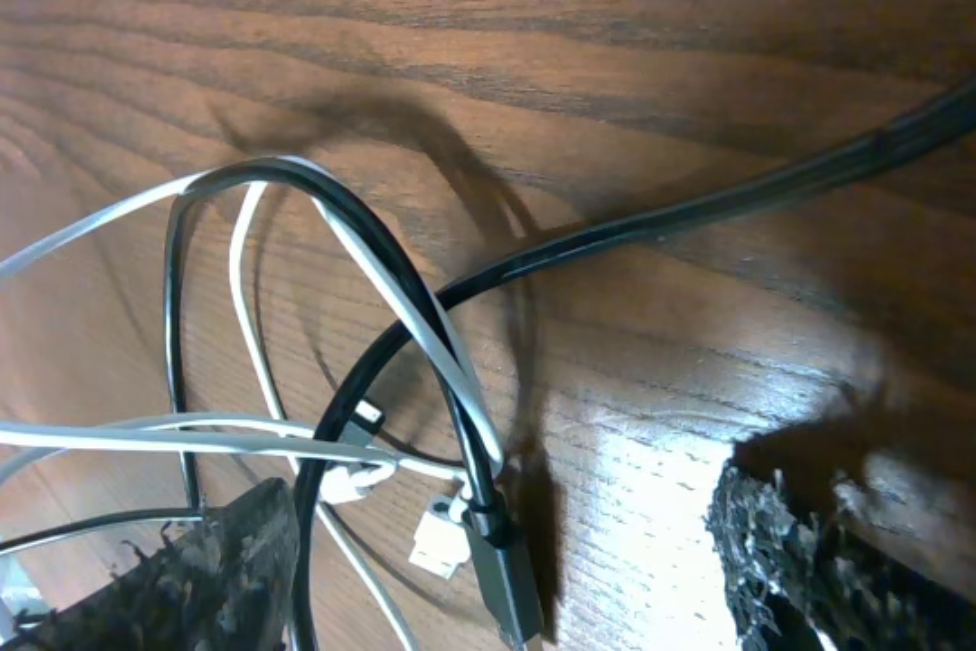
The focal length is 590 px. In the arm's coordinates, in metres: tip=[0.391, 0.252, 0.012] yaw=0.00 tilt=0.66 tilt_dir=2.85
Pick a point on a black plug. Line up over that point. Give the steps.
Black plug: pixel (497, 543)
Spot straight below the gripper: (579, 472)
Error right in the image ≈ -0.012 m
Error up in the image ≈ -0.015 m
Image right, in the arm's axes = (cos(yaw), sin(yaw)) = (cos(0.00), sin(0.00)) = (1.000, 0.000)
Image up, in the arm's axes = (-sin(yaw), cos(yaw)) = (0.000, 1.000)
Move = error right · image right + error up · image up = -0.012 · (1.000, 0.000) + (-0.015) · (0.000, 1.000) = (-0.012, -0.015) m
Goal = tip + move = (0.391, 0.252) + (-0.012, -0.015) = (0.379, 0.237) m
Length of the move = √((-0.012)² + (-0.015)²) = 0.019 m
Already lined up (within 0.02 m)? 0.019 < 0.02, so yes
